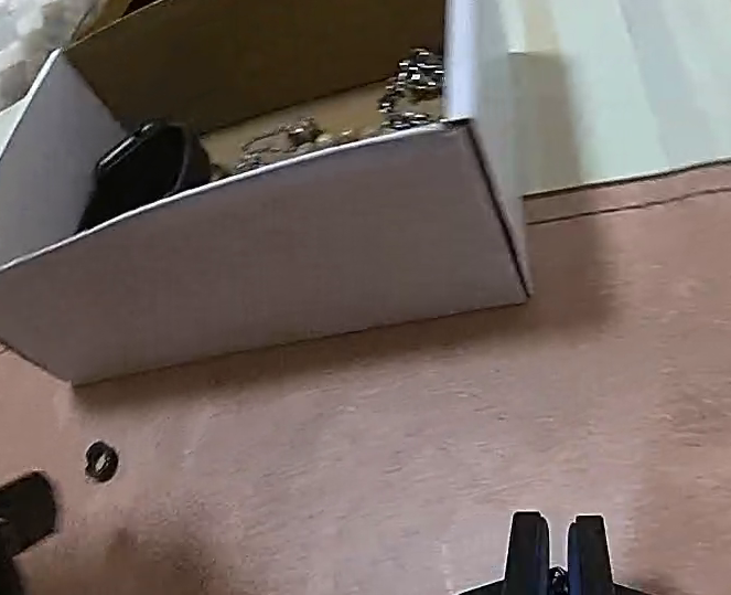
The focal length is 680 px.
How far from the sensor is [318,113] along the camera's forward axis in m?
0.271

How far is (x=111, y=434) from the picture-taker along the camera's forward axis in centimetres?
22.7

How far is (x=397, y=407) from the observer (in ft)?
0.611

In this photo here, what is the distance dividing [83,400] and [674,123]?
0.762 feet

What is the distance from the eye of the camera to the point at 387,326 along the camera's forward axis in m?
0.202

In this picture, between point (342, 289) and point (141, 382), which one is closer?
point (342, 289)

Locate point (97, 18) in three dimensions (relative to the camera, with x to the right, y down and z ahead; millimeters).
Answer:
(-304, -294, 649)

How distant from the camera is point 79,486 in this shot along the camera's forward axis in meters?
0.222

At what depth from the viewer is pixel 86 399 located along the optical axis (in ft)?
0.794

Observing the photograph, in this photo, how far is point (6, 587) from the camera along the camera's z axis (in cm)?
12.4

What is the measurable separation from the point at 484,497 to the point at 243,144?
18.2 cm

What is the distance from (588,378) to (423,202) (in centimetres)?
6.3

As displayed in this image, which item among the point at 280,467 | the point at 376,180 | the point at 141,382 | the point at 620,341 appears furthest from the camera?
the point at 141,382

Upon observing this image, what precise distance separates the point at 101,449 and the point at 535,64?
0.683 ft

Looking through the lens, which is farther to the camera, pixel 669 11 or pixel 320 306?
pixel 669 11

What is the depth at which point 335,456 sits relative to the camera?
18.6cm

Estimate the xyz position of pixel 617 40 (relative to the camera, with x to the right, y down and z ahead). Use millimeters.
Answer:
(91, -101, 234)

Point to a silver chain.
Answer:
(558, 591)
